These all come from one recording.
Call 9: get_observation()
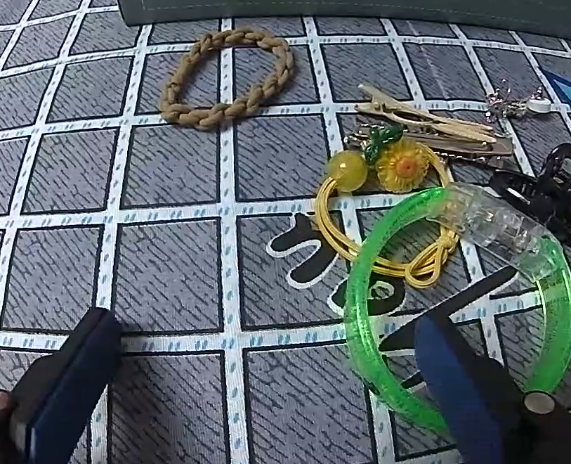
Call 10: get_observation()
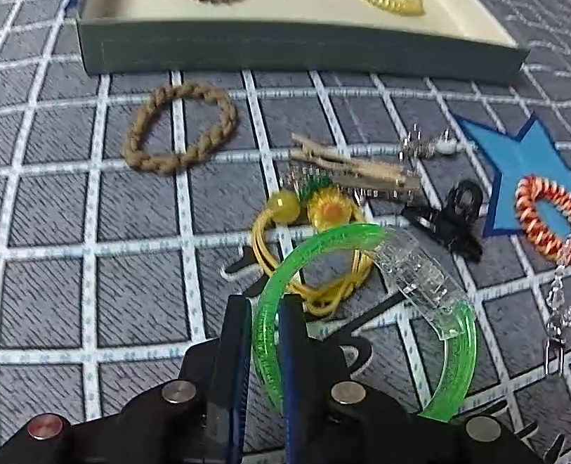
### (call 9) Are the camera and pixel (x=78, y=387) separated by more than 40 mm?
yep

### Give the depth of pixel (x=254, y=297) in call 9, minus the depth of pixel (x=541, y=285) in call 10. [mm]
-61 mm

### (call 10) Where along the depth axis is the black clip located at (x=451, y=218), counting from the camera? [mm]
179 mm

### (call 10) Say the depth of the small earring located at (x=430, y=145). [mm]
221 mm

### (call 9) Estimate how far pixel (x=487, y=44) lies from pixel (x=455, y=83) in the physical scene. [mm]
44 mm

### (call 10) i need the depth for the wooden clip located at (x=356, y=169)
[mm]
195 mm

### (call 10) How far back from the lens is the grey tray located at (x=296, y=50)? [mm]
223 mm

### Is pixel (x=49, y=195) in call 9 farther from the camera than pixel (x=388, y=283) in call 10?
nope

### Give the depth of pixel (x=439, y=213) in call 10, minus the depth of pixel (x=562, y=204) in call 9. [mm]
51 mm

